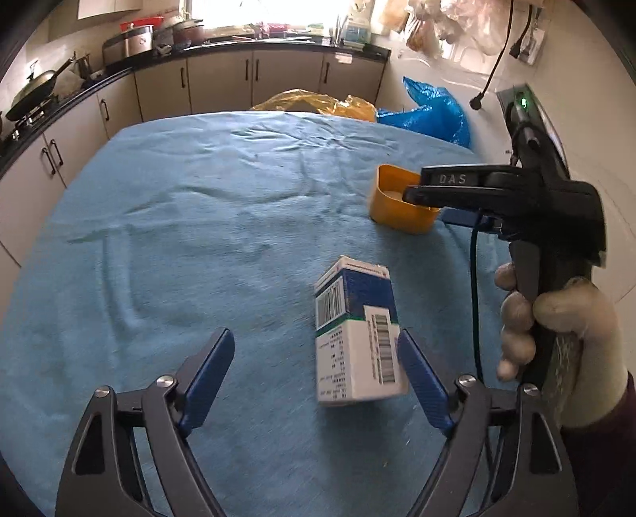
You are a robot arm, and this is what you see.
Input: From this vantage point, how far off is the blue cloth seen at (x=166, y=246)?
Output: around 169 mm
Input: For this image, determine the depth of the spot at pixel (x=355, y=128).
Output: around 337 mm
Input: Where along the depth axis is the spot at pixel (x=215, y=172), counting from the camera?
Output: around 229 mm
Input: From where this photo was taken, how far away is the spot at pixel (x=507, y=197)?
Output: around 96 mm
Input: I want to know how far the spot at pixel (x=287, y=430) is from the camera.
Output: around 113 mm
